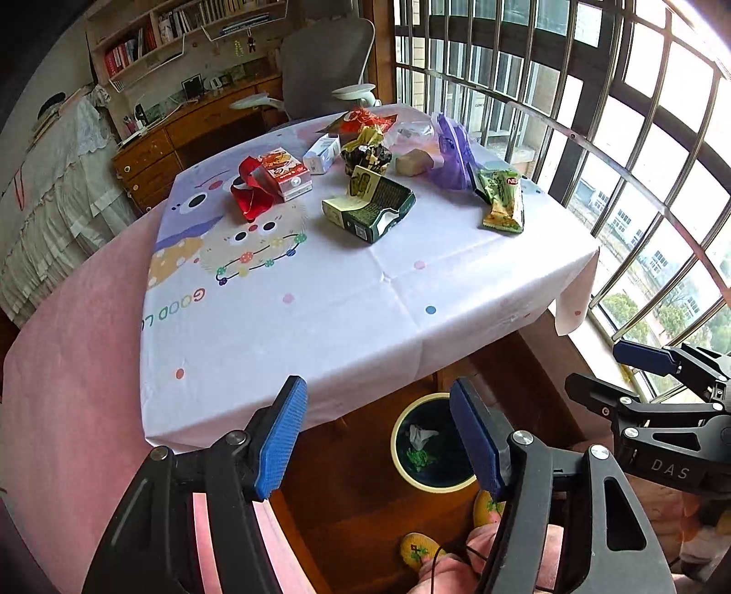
What depth does the camera see the spot at (333,503) at (centimetres)?
76.8

How far is the spot at (489,423) from me, looking through this camera (centimetres)?
8.1

Tell me which of the spot at (396,81) and the spot at (371,163) is more distant from the lens.
spot at (396,81)

